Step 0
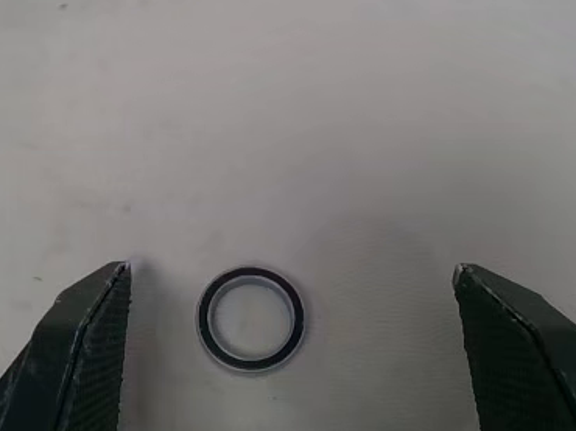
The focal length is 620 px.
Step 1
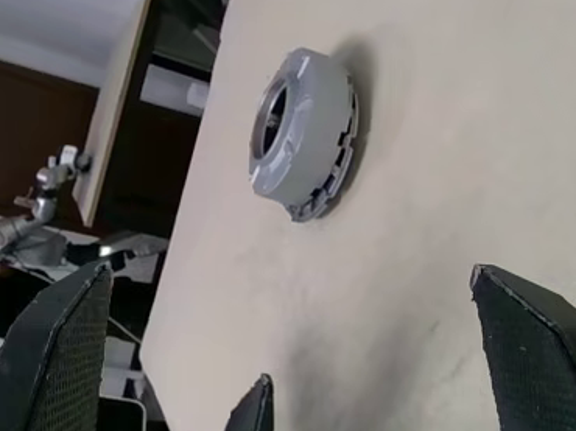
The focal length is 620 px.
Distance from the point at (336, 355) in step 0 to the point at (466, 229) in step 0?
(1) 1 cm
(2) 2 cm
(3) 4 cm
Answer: 3
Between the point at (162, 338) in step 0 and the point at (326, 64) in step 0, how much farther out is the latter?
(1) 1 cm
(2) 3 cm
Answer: 2
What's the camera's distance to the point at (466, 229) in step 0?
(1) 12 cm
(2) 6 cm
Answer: 1
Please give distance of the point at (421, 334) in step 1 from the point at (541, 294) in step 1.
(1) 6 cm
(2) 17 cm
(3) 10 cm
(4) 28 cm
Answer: 2
